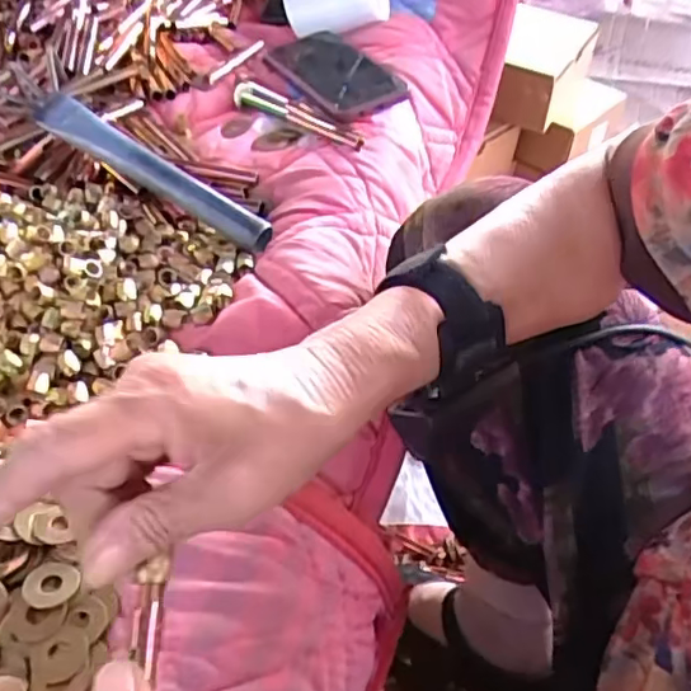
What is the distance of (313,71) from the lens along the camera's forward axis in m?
0.659

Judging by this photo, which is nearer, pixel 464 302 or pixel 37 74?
pixel 464 302

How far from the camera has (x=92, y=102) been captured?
62.7 centimetres

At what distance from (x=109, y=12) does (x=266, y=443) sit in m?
0.582

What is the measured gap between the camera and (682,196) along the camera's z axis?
30.8 cm

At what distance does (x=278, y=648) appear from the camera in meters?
0.343

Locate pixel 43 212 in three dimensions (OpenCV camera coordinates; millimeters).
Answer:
(-219, -96, 517)

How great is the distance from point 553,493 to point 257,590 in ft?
0.604

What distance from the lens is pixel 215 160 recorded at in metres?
0.576

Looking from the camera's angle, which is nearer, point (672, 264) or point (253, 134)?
point (672, 264)

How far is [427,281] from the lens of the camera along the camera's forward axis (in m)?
0.314

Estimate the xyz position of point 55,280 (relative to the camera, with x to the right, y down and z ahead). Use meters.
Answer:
(-0.191, -0.043, 0.470)

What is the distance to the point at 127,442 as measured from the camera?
0.790ft

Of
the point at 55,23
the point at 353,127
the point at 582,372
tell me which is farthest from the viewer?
the point at 55,23

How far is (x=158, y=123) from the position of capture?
0.619 m

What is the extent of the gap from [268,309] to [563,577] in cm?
24.2

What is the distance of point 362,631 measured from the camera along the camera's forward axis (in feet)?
1.302

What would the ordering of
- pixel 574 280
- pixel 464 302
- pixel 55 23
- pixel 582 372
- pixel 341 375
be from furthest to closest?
pixel 55 23, pixel 582 372, pixel 574 280, pixel 464 302, pixel 341 375

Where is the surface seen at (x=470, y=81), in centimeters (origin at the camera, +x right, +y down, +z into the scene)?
(12.2, -25.7, 69.6)

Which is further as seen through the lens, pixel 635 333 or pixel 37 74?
pixel 37 74

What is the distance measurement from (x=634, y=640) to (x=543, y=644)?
235 millimetres

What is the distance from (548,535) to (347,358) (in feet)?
0.696

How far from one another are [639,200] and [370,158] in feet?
0.920
